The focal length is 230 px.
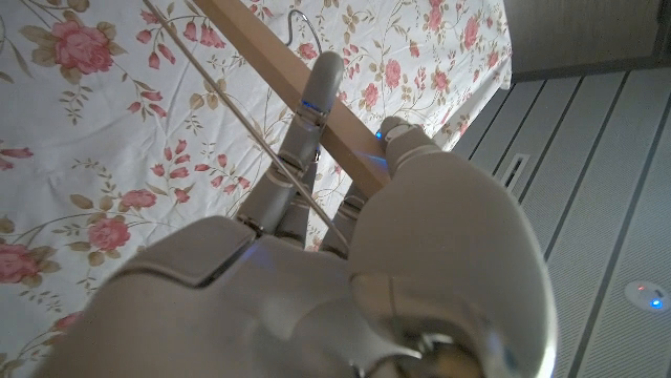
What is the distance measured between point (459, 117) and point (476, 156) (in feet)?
3.139

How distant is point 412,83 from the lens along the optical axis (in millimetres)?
674

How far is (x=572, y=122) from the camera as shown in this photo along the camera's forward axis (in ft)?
4.860

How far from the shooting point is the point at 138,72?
1.135ft

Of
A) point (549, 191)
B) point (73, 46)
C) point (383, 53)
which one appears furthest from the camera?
point (549, 191)

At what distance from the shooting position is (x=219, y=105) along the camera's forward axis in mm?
416

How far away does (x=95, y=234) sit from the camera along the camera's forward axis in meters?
0.363

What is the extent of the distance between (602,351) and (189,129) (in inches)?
58.82

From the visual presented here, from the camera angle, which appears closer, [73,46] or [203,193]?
[73,46]

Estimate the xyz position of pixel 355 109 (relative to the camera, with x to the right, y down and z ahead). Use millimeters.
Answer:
(40, -202, 585)

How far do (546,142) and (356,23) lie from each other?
1.593 metres

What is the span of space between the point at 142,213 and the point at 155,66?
0.715ft

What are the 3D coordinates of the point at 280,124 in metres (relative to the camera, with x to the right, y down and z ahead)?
(-0.124, -0.139, 0.487)

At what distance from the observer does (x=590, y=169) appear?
1274mm

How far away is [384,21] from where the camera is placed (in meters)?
0.570

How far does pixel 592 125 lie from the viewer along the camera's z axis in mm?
1410

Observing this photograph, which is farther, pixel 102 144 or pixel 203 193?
pixel 203 193

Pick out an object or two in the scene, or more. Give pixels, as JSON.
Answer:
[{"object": "strip", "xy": [257, 47]}]
